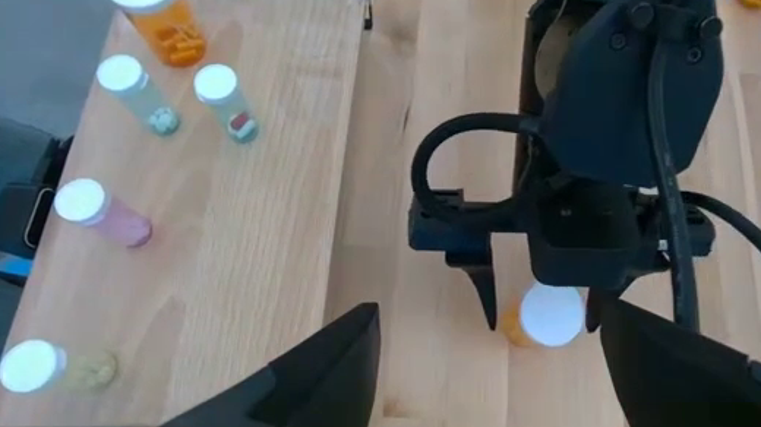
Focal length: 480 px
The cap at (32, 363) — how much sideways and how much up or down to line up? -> 22.8 centimeters left and 8.9 centimeters down
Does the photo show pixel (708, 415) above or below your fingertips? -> below
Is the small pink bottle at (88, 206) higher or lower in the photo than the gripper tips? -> higher
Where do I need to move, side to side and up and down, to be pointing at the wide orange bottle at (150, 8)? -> 21.2 centimeters left and 9.1 centimeters up
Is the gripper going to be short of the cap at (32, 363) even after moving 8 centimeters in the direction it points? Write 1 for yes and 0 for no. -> 1
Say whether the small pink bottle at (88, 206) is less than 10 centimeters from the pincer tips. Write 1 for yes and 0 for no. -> 0
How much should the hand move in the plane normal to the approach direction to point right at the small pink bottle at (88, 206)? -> 22.1 centimeters left and 2.1 centimeters down
